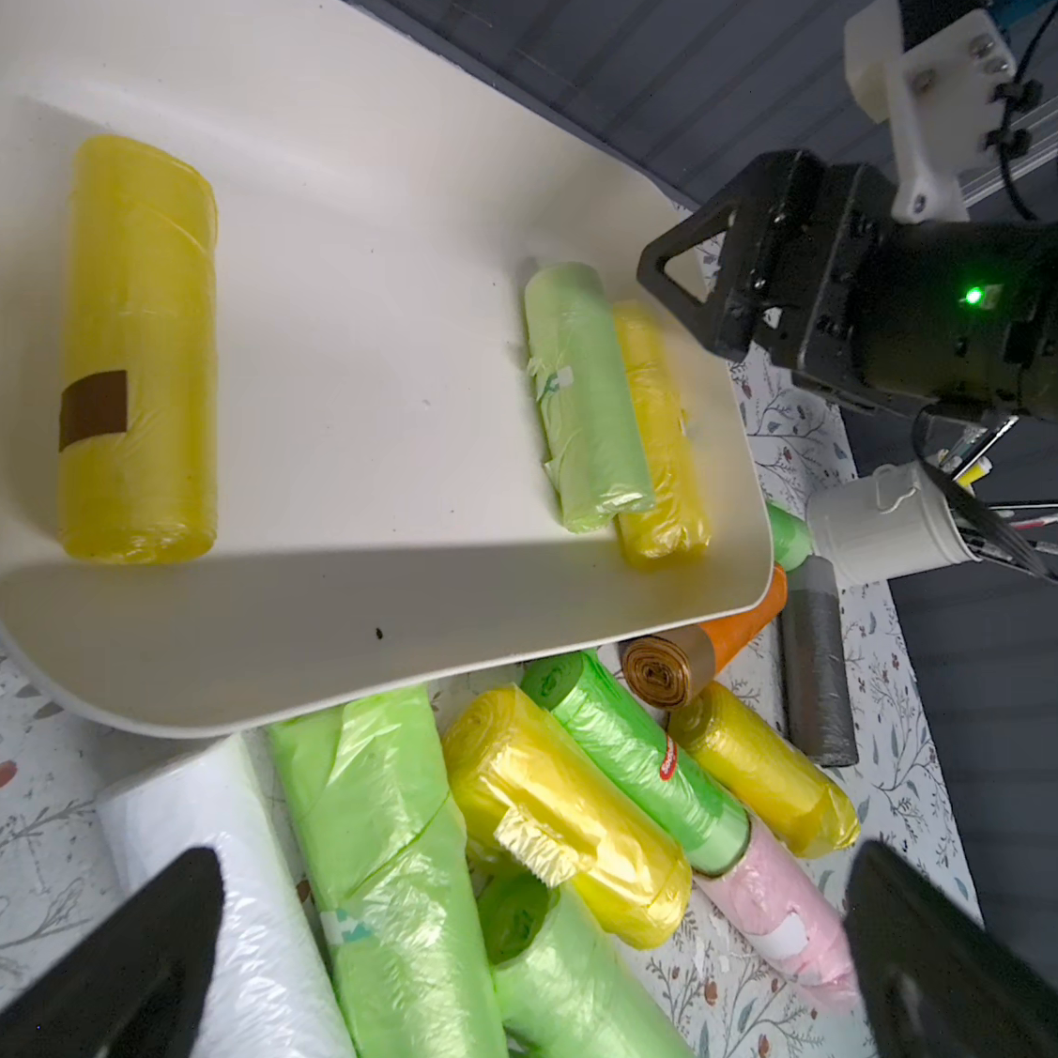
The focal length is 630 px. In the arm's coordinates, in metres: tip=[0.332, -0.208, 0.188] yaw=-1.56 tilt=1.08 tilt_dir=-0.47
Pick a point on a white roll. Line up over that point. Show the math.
White roll: pixel (270, 1029)
Spot straight below the gripper: (244, 853)
Gap right in the picture ≈ 0.015 m
Gap up in the picture ≈ -0.041 m
Picture right, in the arm's axes = (cos(yaw), sin(yaw)) = (cos(-1.56), sin(-1.56)) = (0.011, -1.000)
Picture up, in the arm's axes = (-sin(yaw), cos(yaw)) = (1.000, 0.011)
Move = gap right × picture right + gap up × picture up = 0.015 × (0.011, -1.000) + (-0.041) × (1.000, 0.011) = (-0.041, -0.015) m
Goal = tip + move = (0.332, -0.208) + (-0.041, -0.015) = (0.291, -0.223) m
Length of the move = √((-0.041)² + (-0.015)²) = 0.044 m
Lined up to begin with (within 0.02 m)? 0.044 ≥ 0.02, so no
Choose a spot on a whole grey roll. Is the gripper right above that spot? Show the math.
Whole grey roll: pixel (815, 677)
Spot straight below the gripper: (244, 853)
Gap right in the picture ≈ 0.390 m
Gap up in the picture ≈ 0.100 m
Picture right, in the arm's axes = (cos(yaw), sin(yaw)) = (cos(-1.56), sin(-1.56)) = (0.011, -1.000)
Picture up, in the arm's axes = (-sin(yaw), cos(yaw)) = (1.000, 0.011)
Move = gap right × picture right + gap up × picture up = 0.390 × (0.011, -1.000) + 0.100 × (1.000, 0.011) = (0.104, -0.389) m
Goal = tip + move = (0.332, -0.208) + (0.104, -0.389) = (0.436, -0.597) m
Length of the move = √(0.104² + (-0.389)²) = 0.403 m
Lined up (within 0.02 m)? 0.403 ≥ 0.02, so no
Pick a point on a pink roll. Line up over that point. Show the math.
Pink roll: pixel (771, 900)
Spot straight below the gripper: (244, 853)
Gap right in the picture ≈ 0.278 m
Gap up in the picture ≈ -0.027 m
Picture right, in the arm's axes = (cos(yaw), sin(yaw)) = (cos(-1.56), sin(-1.56)) = (0.011, -1.000)
Picture up, in the arm's axes = (-sin(yaw), cos(yaw)) = (1.000, 0.011)
Move = gap right × picture right + gap up × picture up = 0.278 × (0.011, -1.000) + (-0.027) × (1.000, 0.011) = (-0.024, -0.278) m
Goal = tip + move = (0.332, -0.208) + (-0.024, -0.278) = (0.308, -0.486) m
Length of the move = √((-0.024)² + (-0.278)²) = 0.279 m
Lined up to begin with (within 0.02 m)? 0.279 ≥ 0.02, so no
